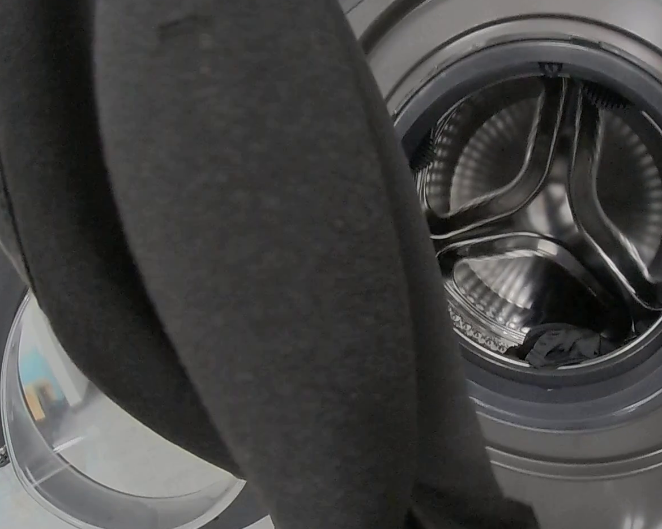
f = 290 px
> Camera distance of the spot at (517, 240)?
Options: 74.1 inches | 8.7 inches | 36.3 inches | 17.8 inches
17.8 inches
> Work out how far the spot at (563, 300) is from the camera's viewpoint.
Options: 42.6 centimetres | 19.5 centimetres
42.6 centimetres
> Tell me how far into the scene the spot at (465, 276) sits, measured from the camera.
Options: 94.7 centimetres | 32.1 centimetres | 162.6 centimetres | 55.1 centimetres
55.1 centimetres
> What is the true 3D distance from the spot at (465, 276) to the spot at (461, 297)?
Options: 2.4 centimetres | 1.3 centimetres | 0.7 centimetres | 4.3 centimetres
4.3 centimetres
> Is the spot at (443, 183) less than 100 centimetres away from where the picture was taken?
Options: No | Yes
Yes
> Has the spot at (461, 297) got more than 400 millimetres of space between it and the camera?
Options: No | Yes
Yes
